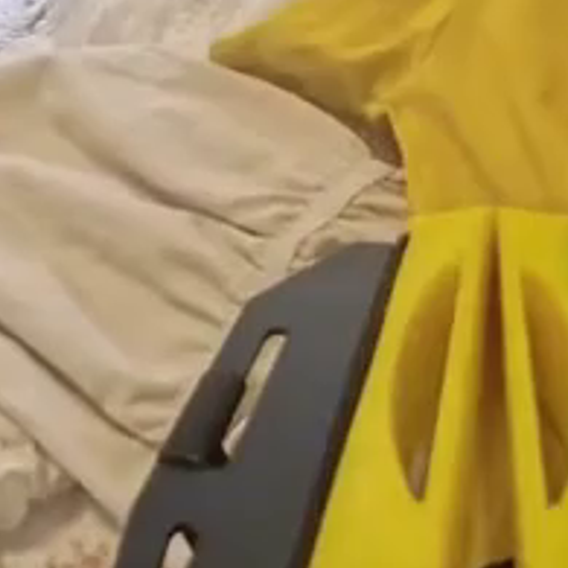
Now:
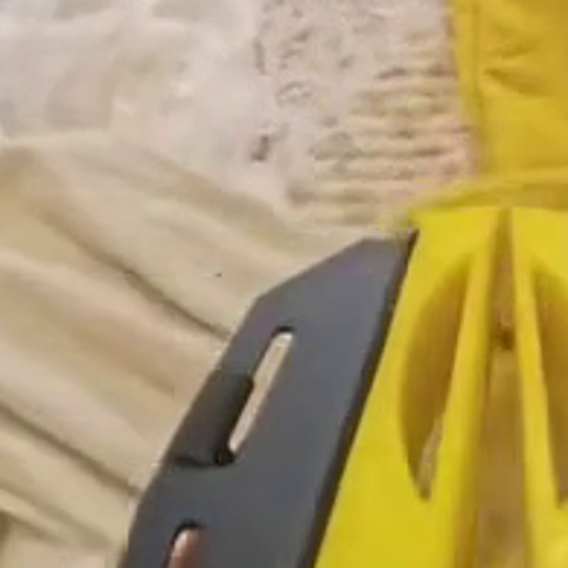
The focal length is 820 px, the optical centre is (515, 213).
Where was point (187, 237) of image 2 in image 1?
[181, 124]
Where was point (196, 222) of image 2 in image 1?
[191, 109]
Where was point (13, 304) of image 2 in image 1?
[2, 203]
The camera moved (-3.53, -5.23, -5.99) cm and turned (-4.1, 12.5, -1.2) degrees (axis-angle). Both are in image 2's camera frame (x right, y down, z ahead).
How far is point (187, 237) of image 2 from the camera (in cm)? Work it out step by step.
Same point in image 1: (181, 124)
Lens distortion: too large to triangulate
Estimated depth ≈ 26.5 cm
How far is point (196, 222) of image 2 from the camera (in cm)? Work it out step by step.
Same point in image 1: (191, 109)
Lens distortion: too large to triangulate
Estimated depth ≈ 27.0 cm
